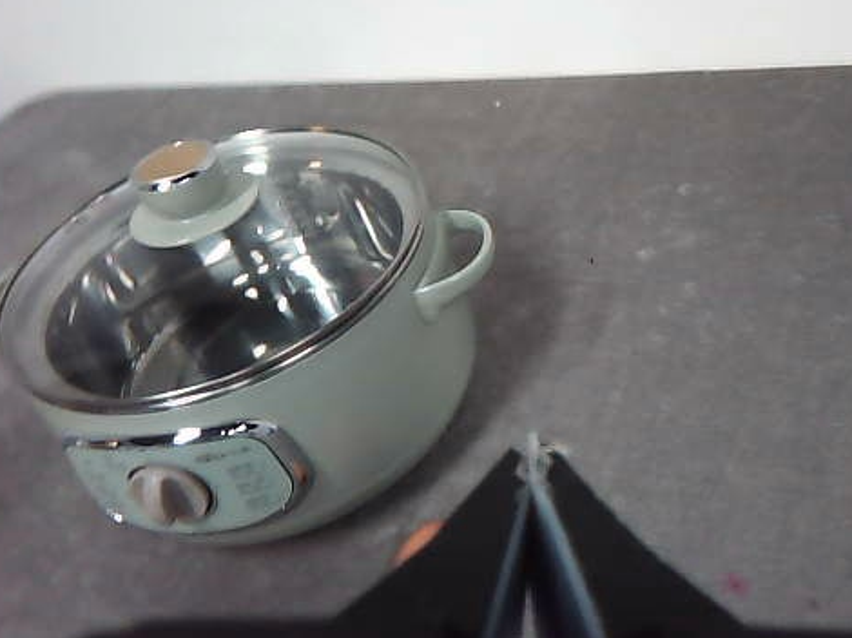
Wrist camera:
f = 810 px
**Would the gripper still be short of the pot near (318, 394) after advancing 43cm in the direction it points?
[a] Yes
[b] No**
b

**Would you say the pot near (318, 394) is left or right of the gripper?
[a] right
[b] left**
b

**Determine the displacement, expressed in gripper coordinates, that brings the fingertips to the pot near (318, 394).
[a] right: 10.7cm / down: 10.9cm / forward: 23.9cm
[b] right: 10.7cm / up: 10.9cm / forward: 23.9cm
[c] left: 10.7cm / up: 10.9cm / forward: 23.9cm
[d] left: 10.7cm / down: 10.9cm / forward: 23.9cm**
d

